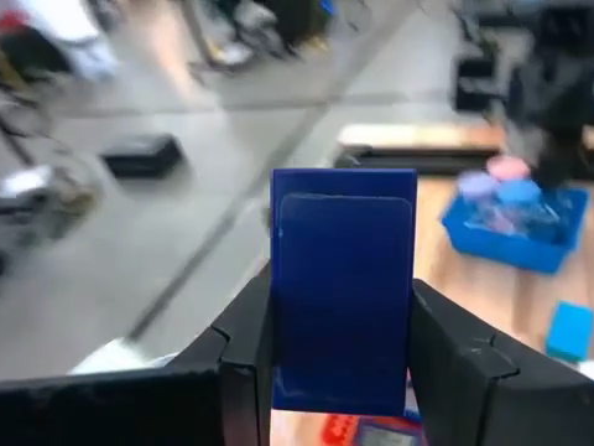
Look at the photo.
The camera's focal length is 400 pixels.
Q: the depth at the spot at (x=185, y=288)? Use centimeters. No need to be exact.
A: ~194cm
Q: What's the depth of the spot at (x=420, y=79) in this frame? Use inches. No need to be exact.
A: ~119in
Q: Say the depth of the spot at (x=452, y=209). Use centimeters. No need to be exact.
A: ~51cm
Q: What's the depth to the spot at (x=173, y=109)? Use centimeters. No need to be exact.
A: ~391cm
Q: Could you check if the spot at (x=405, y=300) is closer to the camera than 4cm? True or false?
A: false
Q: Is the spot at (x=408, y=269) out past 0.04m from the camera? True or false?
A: true
